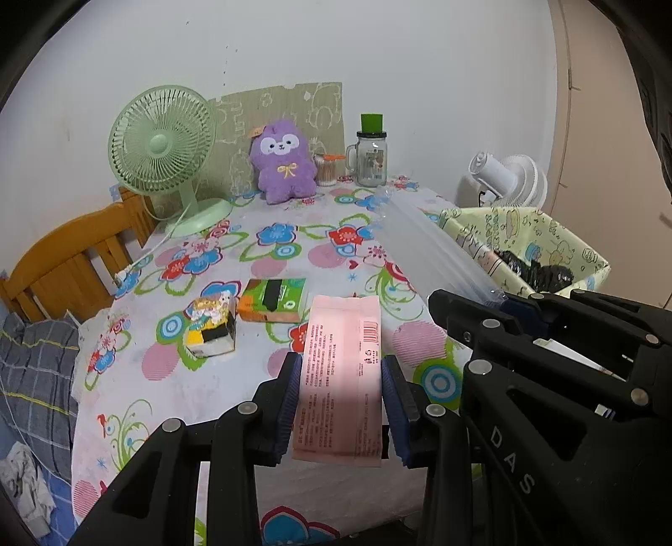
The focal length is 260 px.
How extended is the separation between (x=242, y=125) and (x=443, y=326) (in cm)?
67.4

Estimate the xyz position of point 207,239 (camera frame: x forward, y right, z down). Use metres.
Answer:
(0.458, -0.260, -0.107)

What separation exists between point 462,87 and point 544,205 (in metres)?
0.764

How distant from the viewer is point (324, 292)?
0.320 meters

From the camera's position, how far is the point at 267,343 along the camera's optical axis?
0.863 ft

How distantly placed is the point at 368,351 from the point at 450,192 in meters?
0.929

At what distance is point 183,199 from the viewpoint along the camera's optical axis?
484mm

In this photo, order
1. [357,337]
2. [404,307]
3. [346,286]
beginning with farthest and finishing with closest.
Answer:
[346,286] → [404,307] → [357,337]

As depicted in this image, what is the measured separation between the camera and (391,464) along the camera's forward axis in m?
0.166

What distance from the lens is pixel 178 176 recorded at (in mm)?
385

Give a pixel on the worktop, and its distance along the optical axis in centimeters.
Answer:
(176, 378), 22.9 centimeters

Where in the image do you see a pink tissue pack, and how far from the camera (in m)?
(341, 370), 0.119 m

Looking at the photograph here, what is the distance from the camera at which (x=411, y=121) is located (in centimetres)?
64.5

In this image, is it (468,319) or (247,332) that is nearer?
(468,319)

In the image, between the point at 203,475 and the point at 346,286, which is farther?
the point at 346,286

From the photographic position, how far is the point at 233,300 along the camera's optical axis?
11.56 inches

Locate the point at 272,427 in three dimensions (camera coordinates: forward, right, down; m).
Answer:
(0.071, -0.020, 0.041)

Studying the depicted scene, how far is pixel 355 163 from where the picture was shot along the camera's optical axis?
66.3 cm

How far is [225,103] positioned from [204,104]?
7.95 inches
